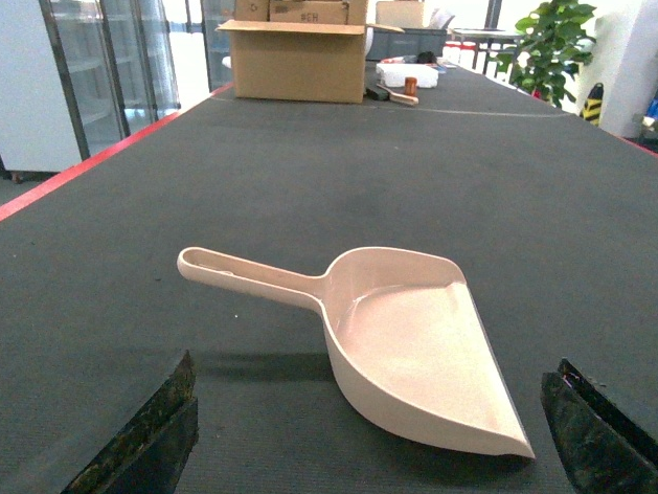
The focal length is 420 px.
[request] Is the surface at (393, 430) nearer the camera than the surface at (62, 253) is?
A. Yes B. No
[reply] A.
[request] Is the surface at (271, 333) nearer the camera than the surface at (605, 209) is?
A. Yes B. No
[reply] A.
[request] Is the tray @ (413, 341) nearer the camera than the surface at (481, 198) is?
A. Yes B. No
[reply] A.
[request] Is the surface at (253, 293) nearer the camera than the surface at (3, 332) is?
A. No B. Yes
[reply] B.
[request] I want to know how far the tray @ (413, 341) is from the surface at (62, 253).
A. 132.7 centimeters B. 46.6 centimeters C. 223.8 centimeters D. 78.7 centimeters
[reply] B.
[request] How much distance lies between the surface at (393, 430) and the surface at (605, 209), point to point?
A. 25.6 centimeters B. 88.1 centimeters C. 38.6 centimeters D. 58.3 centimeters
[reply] D.
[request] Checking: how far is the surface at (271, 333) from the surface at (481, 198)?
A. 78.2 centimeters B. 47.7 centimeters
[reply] B.
